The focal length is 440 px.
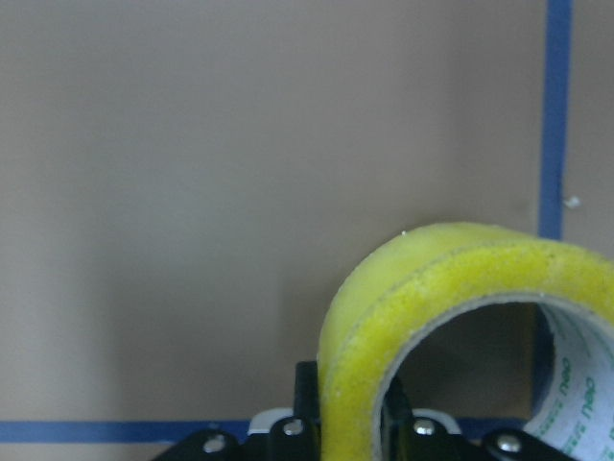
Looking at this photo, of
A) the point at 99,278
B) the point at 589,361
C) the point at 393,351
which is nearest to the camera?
the point at 393,351

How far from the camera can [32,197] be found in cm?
17.1

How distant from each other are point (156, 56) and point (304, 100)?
5.7cm

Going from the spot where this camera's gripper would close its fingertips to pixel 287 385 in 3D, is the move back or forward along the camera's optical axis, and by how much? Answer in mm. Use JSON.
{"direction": "forward", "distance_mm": 21}

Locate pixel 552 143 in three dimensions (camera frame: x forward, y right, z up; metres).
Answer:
(0.169, 0.092, 0.034)

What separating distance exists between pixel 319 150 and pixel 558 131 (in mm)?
91

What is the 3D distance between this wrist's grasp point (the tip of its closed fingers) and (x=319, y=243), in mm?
55

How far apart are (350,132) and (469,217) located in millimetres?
57

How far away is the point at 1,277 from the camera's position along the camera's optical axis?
17.5 centimetres

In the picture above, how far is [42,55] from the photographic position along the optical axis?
16.4 centimetres

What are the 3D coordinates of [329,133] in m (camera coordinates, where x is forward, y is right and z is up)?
(0.168, 0.008, 0.037)

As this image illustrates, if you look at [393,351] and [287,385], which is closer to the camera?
[393,351]

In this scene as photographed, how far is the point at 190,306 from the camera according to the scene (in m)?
0.177

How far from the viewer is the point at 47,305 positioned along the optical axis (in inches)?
6.94

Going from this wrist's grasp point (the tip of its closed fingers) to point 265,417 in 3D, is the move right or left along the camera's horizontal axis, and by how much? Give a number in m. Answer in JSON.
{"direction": "left", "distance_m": 0.025}

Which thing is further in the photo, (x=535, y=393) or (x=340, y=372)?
(x=535, y=393)

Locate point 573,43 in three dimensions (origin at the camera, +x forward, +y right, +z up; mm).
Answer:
(164, 98, 70)

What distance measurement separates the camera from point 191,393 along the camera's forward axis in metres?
0.181

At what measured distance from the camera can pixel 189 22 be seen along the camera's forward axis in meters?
0.162

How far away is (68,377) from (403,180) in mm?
156

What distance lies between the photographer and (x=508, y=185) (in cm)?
17.1

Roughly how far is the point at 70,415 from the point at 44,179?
9.6cm

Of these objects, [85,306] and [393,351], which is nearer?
[393,351]

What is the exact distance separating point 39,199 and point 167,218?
0.162ft

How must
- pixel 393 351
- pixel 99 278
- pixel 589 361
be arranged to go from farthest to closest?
pixel 99 278
pixel 589 361
pixel 393 351

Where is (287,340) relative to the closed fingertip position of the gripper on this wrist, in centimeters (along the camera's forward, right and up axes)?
(1.8, -2.1, 1.4)

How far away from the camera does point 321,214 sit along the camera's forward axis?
0.172 m
